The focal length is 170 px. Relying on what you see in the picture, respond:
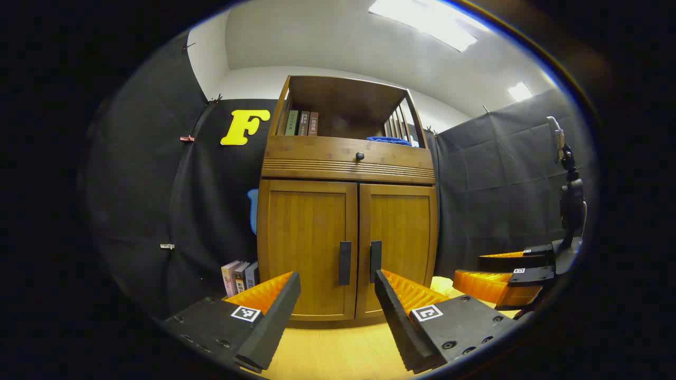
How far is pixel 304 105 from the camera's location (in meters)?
0.843

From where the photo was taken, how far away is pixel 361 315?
0.429 m

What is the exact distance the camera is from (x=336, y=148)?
1.640 feet

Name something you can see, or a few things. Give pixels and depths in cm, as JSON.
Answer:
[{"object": "wooden shoe cabinet", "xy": [348, 221], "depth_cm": 46.6}, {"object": "round black knob", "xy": [359, 156], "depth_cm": 48.3}]

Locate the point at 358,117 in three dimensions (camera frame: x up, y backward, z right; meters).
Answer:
(0.528, -0.953, 0.136)

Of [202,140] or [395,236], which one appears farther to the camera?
[202,140]

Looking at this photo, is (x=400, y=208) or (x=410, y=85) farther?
(x=410, y=85)

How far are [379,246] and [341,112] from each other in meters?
0.863

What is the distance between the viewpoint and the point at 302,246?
17.24 inches

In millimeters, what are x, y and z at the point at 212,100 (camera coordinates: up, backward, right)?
(810, -845, -964)

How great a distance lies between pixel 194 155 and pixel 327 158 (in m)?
0.883

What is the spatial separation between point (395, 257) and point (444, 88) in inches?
107.33

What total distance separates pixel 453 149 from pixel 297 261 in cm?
151.0

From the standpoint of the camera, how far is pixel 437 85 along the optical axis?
5.399 ft

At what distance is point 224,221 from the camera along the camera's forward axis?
30.07 inches

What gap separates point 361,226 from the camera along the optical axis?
0.466m

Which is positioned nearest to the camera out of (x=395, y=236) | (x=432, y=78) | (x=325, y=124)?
(x=395, y=236)

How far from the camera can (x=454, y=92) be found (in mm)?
1677
